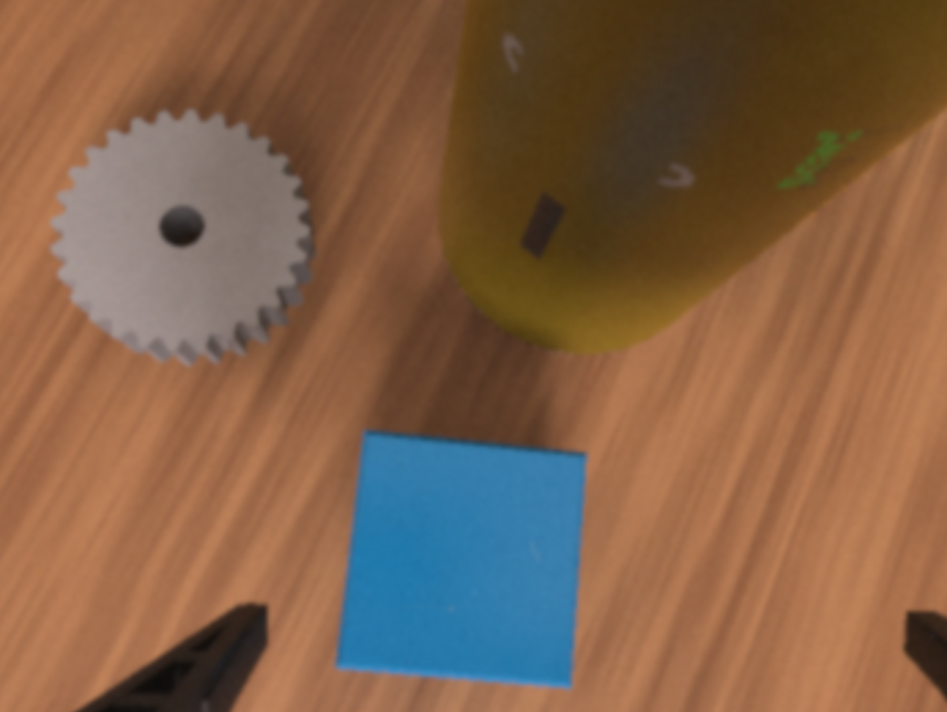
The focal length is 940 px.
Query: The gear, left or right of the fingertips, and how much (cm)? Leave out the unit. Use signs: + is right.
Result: -6.8
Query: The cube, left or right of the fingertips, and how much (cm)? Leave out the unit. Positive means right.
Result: -1.6
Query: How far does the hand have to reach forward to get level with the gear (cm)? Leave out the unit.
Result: 4.1
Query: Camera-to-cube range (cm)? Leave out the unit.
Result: 13.3
